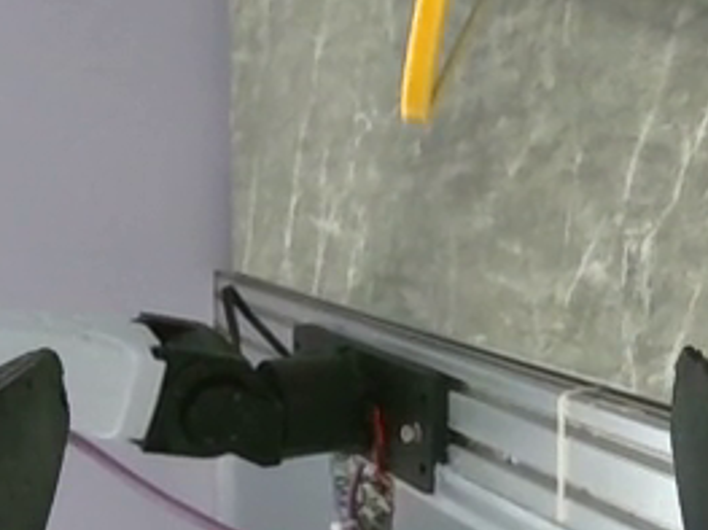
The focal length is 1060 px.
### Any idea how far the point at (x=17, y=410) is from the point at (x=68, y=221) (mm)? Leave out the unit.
783

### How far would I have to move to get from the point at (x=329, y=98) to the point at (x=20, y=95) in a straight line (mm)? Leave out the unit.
291

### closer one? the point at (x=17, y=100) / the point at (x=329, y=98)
point at (x=329, y=98)

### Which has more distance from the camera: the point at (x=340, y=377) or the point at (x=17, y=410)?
point at (x=340, y=377)

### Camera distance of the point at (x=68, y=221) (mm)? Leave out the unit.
889

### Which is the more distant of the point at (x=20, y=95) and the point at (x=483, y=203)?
point at (x=20, y=95)

